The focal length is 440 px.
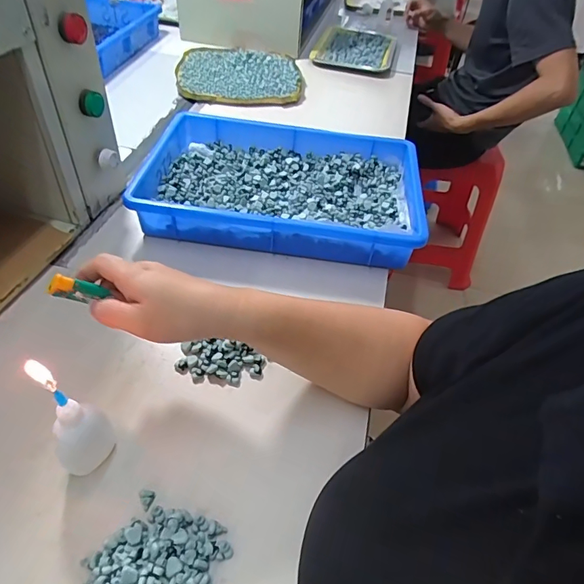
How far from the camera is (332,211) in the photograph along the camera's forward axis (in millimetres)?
612

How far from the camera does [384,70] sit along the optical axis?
3.364ft

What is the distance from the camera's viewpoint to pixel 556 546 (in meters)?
0.147

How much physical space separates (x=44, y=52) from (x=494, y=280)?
1.663m

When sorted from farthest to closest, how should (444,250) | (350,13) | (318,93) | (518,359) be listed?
(444,250) > (350,13) > (318,93) > (518,359)

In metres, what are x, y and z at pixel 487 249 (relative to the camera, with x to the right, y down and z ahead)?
(0.728, -0.158, 1.639)

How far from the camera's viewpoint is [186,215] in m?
0.527

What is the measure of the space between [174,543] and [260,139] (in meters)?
0.566

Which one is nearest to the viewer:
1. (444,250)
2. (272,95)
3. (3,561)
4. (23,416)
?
(3,561)

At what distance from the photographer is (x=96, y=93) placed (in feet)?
1.676

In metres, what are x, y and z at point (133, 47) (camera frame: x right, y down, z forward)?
(-0.354, -0.544, 0.981)

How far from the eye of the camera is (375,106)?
3.417 ft

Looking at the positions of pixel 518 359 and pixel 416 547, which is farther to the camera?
pixel 518 359

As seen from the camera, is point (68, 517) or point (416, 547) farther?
point (68, 517)

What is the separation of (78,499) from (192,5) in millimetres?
1084

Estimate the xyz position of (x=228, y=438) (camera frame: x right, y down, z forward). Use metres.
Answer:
(-0.057, 0.132, 0.395)

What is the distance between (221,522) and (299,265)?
313 millimetres

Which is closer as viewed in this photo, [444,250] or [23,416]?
[23,416]

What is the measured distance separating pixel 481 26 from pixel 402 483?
4.076 feet

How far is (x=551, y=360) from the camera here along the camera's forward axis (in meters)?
0.207

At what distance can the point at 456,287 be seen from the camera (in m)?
1.719

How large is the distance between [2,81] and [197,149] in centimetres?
28.2

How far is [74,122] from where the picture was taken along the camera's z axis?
503mm
